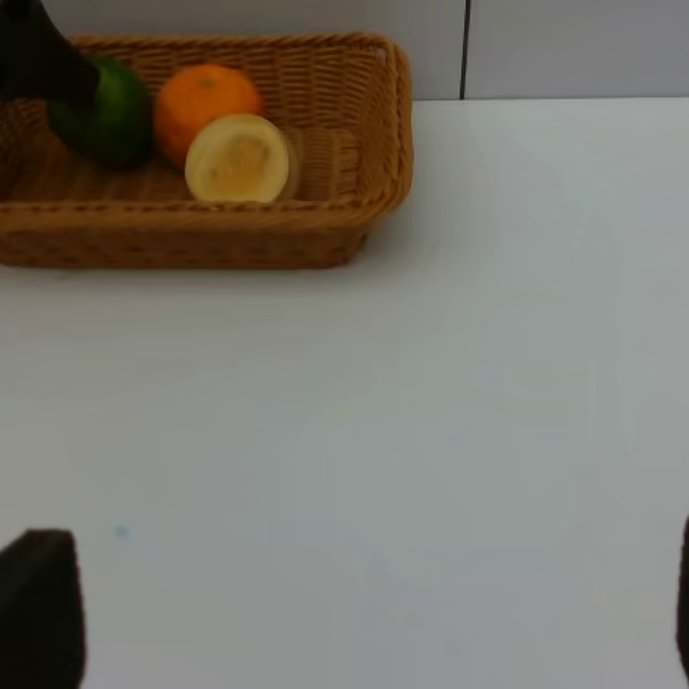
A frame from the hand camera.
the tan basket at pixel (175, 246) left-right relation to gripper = left
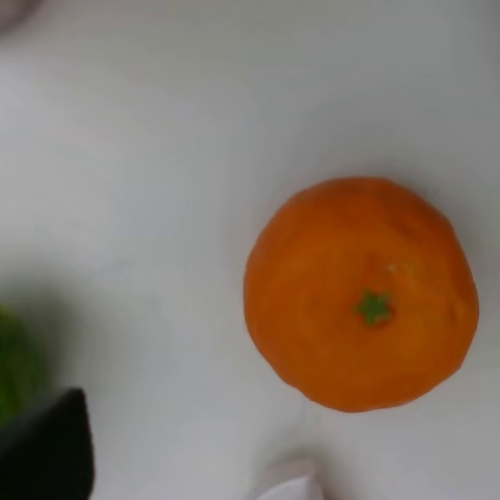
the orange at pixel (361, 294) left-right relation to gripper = right
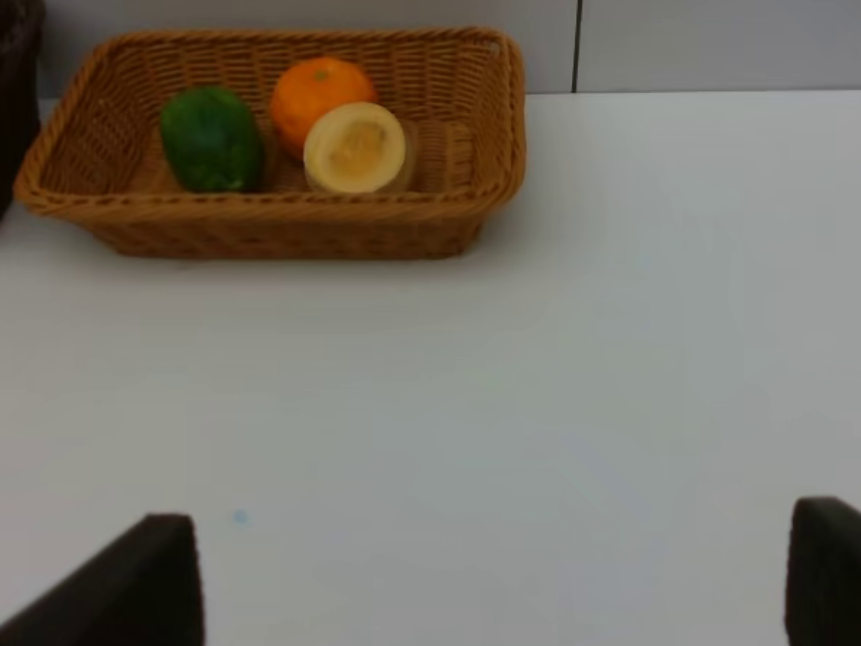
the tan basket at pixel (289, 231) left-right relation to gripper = left
